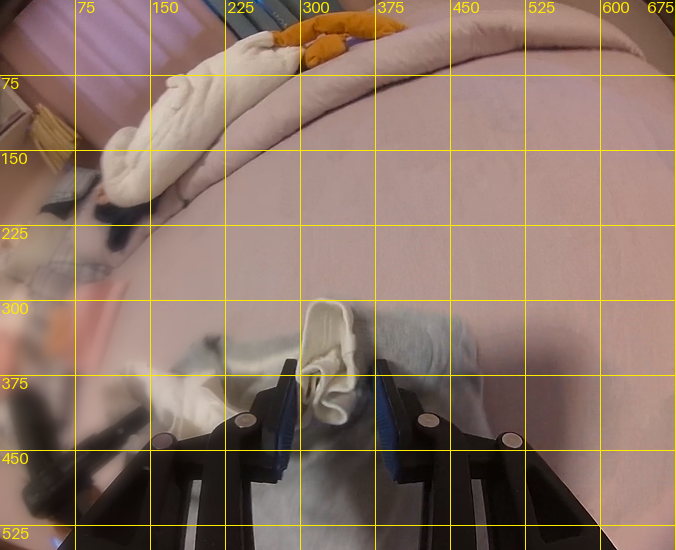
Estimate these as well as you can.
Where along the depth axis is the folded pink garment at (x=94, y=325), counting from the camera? ~516 millimeters.
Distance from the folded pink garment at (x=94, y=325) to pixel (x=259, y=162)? ~579 millimeters.
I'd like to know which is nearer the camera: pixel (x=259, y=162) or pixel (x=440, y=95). Pixel (x=440, y=95).
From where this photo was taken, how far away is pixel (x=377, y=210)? ~250 millimeters.
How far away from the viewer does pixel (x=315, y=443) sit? ~154 millimeters.
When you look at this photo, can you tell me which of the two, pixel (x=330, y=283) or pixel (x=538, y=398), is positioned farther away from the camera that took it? Pixel (x=330, y=283).
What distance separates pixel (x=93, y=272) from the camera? ~724 millimeters.
